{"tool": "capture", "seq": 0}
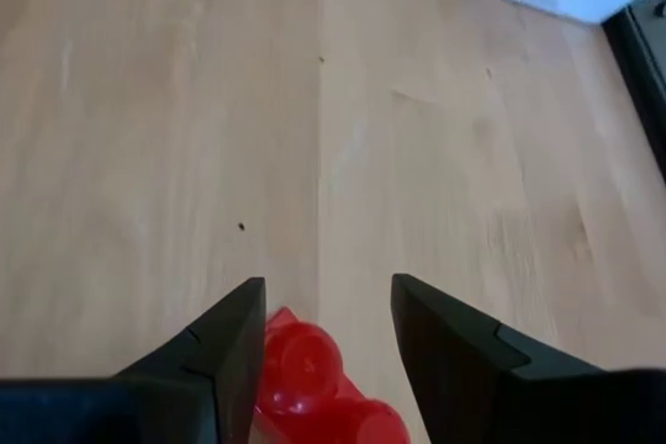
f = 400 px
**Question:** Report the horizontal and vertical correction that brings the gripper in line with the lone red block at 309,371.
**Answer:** Left 0.4 centimeters / down 2.7 centimeters.

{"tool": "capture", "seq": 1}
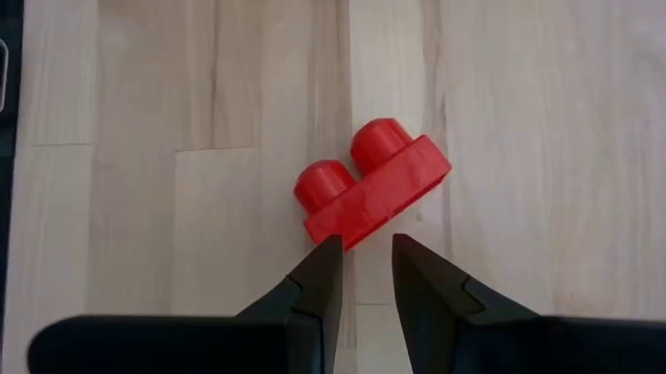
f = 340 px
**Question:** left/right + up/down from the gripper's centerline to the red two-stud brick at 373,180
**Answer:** Right 0.5 centimeters / up 1.1 centimeters.

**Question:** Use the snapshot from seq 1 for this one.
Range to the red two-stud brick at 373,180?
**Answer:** 13.8 centimeters.

